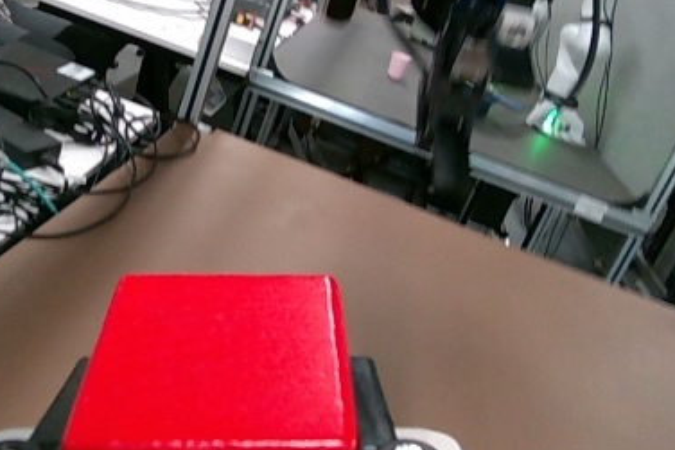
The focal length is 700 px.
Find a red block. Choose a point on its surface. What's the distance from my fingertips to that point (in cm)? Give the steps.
Where the fingertips would meet: at (224, 394), depth: about 16.4 cm
Red block: at (212, 436), depth: about 11.1 cm
Ahead = object depth - fingertip depth = 11.1 - 16.4 = -5.3 cm
Right of the fingertips: about 0.2 cm
Down from the fingertips: about -1.3 cm
Total distance = sqrt(ahead^2 + right^2 + down^2) = sqrt((-5.3)^2 + 0.2^2 + (-1.3)^2) = 5.5 cm
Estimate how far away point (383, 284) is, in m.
1.069
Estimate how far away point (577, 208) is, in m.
1.987
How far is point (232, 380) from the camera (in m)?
0.122
